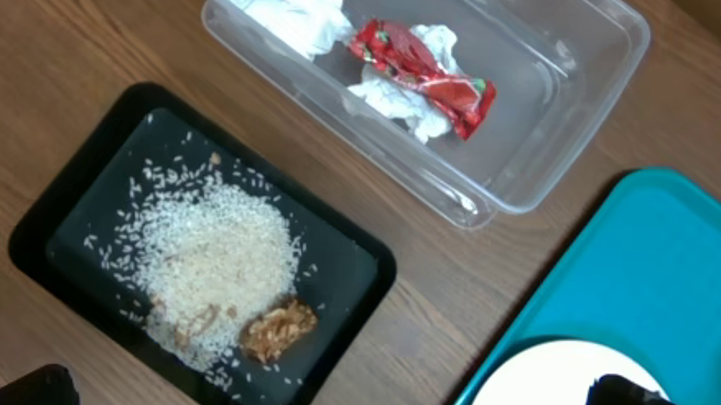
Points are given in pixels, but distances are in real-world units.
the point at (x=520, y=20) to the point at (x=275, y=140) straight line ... 25 cm
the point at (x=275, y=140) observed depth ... 47 cm
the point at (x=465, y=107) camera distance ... 45 cm
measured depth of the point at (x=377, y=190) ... 48 cm
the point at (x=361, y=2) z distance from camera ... 50 cm
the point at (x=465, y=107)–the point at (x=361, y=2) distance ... 14 cm
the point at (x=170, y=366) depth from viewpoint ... 44 cm
